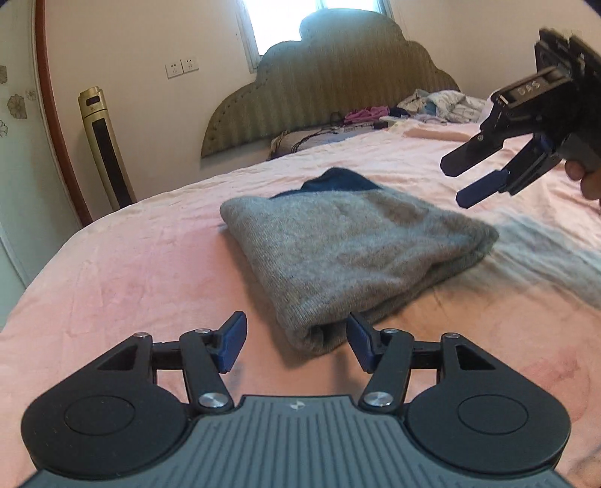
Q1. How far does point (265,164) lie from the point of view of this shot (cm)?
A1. 74.6 centimetres

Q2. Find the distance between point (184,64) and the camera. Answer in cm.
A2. 117.3 centimetres

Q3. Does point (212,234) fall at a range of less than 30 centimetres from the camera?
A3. No

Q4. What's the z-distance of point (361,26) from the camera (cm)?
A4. 136.4 centimetres

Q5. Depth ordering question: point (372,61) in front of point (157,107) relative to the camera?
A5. No

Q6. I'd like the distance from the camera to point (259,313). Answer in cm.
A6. 23.1 centimetres

